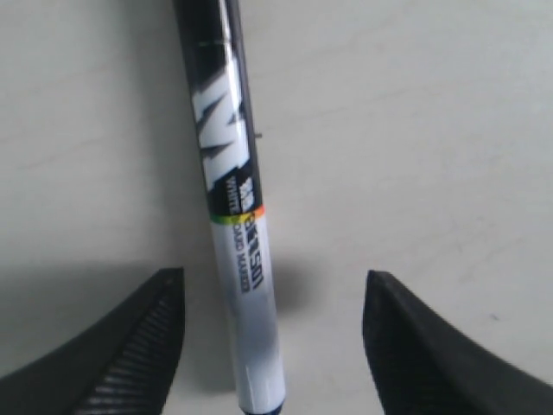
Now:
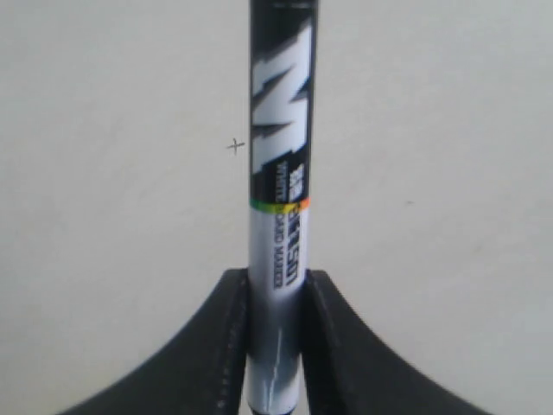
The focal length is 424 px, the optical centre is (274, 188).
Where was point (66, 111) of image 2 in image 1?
out of view
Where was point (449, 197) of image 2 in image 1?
out of view
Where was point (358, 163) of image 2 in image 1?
[446, 233]
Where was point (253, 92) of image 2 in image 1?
moved
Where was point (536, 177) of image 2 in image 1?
out of view
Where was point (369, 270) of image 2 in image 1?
hidden
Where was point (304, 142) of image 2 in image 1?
moved
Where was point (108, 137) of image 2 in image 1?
out of view
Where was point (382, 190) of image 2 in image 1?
[463, 288]
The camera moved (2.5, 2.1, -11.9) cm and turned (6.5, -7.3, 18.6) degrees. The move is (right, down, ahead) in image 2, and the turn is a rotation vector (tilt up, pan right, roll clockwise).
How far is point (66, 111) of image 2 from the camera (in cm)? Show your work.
In image 1: out of view, so can't triangulate
Depth by eye: about 22.7 cm
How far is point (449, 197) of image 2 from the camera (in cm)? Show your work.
In image 1: out of view, so can't triangulate
Depth by eye: about 24.5 cm
